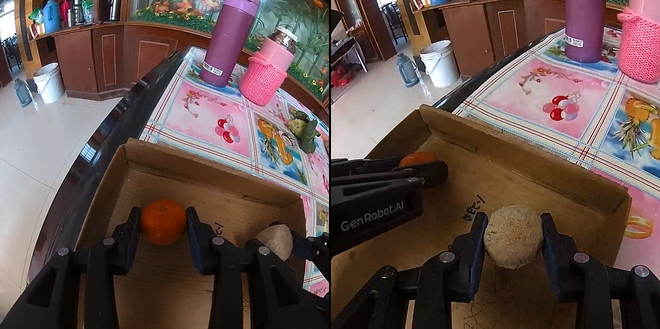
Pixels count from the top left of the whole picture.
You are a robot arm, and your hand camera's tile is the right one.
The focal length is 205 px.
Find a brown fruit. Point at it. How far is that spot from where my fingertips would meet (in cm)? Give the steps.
Where the fingertips would meet: pixel (513, 221), depth ~ 12.9 cm
Brown fruit: pixel (513, 236), depth ~ 9.1 cm
Ahead = object depth - fingertip depth = 9.1 - 12.9 = -3.8 cm
Right of the fingertips ~ 0.0 cm
Down from the fingertips ~ -0.3 cm
Total distance = sqrt(ahead**2 + right**2 + down**2) = sqrt((-3.8)**2 + 0.0**2 + (-0.3)**2) = 3.8 cm
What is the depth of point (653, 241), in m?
0.124
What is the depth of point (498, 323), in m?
0.104
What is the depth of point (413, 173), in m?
0.114
